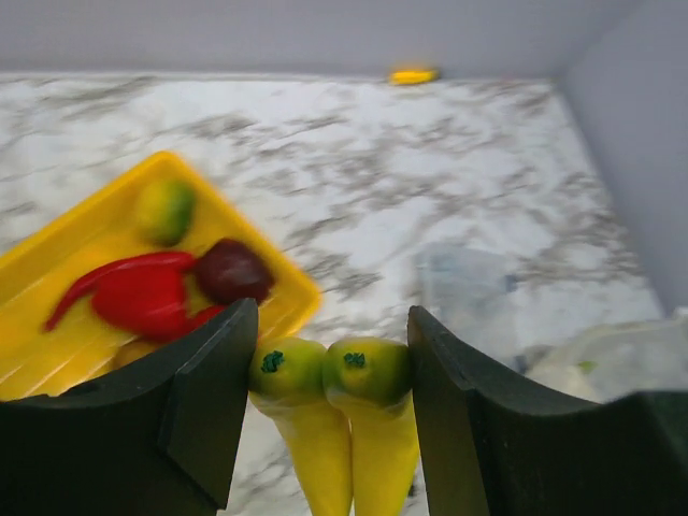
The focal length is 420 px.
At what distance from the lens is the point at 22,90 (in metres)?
0.49

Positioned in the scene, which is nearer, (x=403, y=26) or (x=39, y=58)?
(x=39, y=58)

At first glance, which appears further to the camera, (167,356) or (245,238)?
(245,238)

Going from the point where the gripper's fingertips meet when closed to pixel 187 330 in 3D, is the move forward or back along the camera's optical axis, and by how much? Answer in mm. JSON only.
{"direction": "forward", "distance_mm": 267}

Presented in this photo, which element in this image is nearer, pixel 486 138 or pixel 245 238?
pixel 245 238

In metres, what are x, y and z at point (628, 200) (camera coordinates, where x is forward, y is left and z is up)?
(0.827, -0.559, 0.124)

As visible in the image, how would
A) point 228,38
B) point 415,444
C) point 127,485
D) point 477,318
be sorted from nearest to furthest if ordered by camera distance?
point 127,485, point 415,444, point 228,38, point 477,318

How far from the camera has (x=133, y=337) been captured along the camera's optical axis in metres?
0.44

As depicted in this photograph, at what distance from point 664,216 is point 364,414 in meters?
0.89

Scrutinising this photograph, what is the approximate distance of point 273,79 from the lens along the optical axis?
625mm

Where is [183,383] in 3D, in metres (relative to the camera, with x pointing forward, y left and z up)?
(0.082, 0.032, -0.024)

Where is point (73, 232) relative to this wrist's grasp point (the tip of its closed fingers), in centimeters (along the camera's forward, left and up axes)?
(27.0, 26.9, 4.9)

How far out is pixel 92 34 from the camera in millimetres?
478

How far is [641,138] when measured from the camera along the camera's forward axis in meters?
0.79

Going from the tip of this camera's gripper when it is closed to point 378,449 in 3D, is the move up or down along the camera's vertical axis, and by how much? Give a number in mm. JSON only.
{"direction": "down", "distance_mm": 42}

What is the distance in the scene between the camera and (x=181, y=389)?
0.266ft

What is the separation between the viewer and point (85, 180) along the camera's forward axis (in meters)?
0.48

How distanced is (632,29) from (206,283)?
0.87 meters

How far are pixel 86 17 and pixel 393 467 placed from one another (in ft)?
1.81

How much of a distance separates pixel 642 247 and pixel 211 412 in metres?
0.95

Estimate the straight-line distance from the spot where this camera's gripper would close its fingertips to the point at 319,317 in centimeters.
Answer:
38.5

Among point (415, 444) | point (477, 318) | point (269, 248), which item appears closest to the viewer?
point (415, 444)

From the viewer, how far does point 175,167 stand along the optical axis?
45.9 centimetres

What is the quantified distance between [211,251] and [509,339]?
1.459ft

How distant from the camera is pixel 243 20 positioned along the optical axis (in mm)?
524

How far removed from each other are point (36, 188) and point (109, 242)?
0.10 metres

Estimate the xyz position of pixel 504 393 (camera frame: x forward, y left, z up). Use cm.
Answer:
(7.2, -2.7, -2.2)
